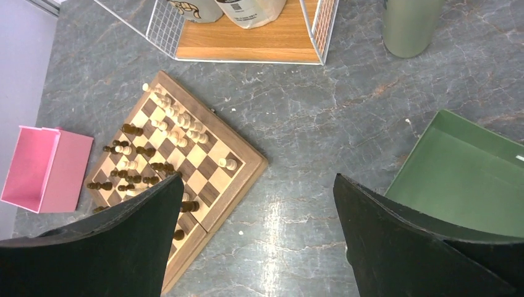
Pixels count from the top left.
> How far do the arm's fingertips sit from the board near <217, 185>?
about 28.0 cm
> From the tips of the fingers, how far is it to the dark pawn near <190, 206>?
about 29.7 cm
